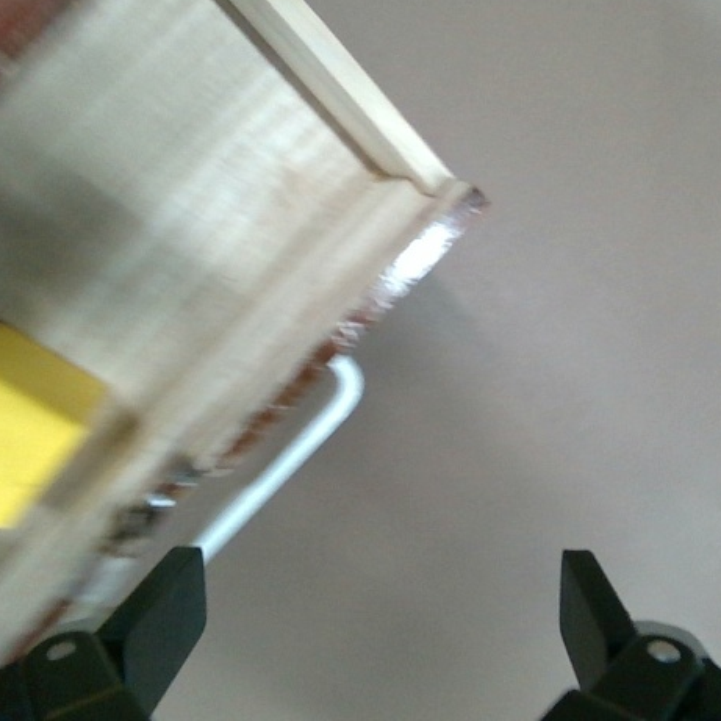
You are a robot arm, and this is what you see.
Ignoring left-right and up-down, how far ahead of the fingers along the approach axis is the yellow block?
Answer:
Something like 4.2 cm.
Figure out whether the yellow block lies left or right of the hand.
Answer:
Left, that's it.
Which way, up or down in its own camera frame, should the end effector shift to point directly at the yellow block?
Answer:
In the picture, up.
